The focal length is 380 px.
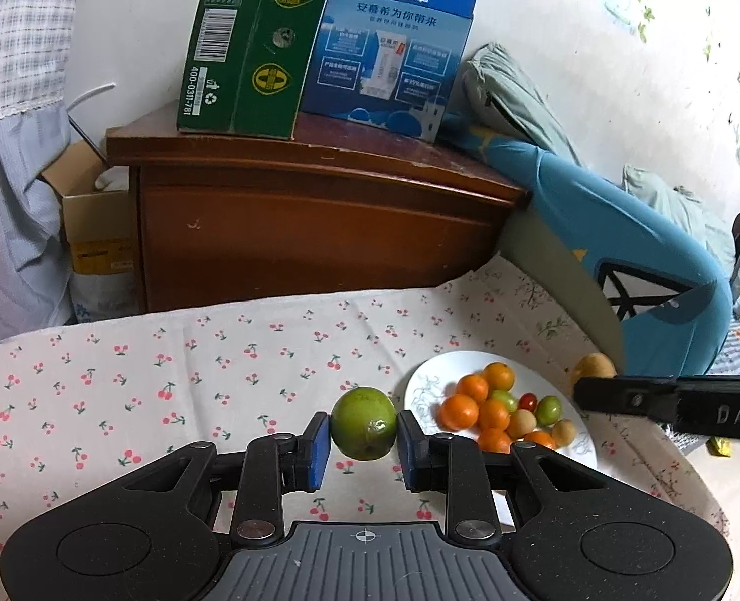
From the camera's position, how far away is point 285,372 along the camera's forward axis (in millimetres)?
318

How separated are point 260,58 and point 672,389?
0.373 metres

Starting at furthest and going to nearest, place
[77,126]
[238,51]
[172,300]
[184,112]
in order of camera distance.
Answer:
[77,126], [172,300], [184,112], [238,51]

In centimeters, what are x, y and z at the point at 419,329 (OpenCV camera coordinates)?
(5.6, 3.3, 42.6)

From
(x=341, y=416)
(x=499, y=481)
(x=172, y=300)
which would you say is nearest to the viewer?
(x=499, y=481)

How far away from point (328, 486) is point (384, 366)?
5.66 inches

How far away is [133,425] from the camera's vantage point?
9.06 inches

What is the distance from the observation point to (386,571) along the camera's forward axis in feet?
0.156

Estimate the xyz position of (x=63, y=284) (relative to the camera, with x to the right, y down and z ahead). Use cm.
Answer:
(-48.3, -3.7, 44.7)

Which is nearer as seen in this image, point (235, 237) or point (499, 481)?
point (499, 481)

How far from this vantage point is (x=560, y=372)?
38.1 centimetres

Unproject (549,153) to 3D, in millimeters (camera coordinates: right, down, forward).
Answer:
(247, -208, 450)

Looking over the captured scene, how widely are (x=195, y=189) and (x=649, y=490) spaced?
0.570 meters

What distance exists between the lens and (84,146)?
526 millimetres

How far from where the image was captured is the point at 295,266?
0.433 meters

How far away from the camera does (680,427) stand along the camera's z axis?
0.325 ft

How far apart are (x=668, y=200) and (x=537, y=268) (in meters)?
0.884

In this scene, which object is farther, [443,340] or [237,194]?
[443,340]

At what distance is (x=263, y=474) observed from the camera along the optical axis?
78 mm

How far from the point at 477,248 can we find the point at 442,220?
0.255ft

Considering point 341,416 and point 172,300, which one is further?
point 172,300

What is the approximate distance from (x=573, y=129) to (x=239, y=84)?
0.911 metres

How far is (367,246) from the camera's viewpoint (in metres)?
0.446
